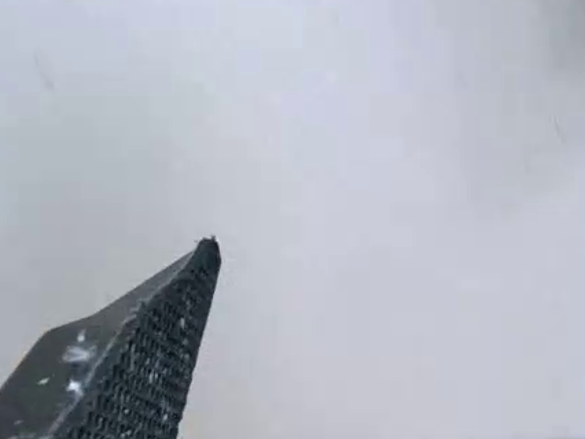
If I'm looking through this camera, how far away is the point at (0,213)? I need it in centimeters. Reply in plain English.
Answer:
Maybe 61.7 centimeters.
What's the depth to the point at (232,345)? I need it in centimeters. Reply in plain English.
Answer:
Roughly 61.1 centimeters.
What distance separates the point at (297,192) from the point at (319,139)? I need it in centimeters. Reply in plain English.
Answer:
Straight line: 4.0 centimeters.
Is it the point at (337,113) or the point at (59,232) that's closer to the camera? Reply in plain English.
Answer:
The point at (337,113) is closest.
